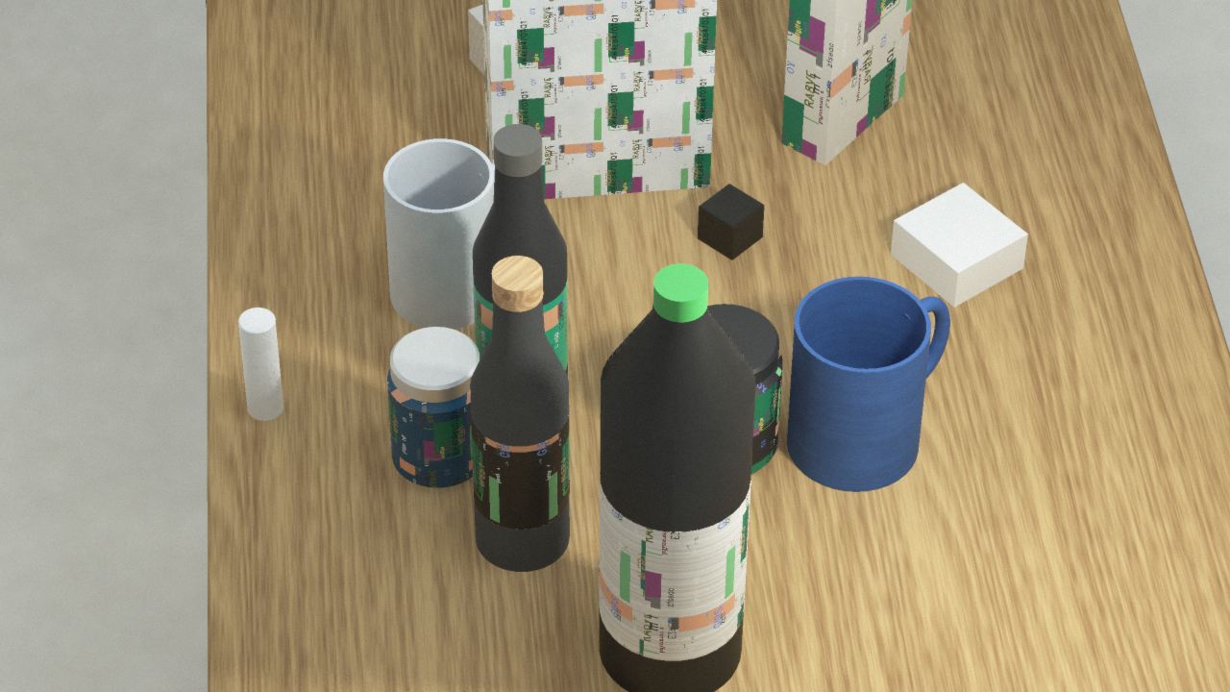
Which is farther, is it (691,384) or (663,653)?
(663,653)

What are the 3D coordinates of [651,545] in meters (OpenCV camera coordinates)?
(0.021, 0.115, 1.875)

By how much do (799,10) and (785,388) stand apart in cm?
27.2

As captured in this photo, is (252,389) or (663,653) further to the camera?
(252,389)

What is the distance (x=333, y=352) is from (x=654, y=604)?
37.7 cm

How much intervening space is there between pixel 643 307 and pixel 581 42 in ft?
0.604

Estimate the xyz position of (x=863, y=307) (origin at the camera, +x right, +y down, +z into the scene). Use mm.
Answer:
(160, -25, 2096)

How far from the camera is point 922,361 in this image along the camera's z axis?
2.042m

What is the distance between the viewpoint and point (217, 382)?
2.164 metres

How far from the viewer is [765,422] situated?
207.4 centimetres

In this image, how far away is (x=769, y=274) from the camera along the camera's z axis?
2.241 meters

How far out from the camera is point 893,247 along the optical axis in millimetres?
2248

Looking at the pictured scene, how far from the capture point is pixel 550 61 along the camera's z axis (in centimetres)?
220.4

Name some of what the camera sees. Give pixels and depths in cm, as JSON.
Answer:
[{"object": "cube", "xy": [730, 221], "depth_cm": 223.1}, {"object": "mug", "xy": [858, 406], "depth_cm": 204.1}]

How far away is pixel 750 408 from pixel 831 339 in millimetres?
293

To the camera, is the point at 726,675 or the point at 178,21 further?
the point at 178,21

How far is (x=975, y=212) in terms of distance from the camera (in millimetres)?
2237

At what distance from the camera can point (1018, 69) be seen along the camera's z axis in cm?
239.8
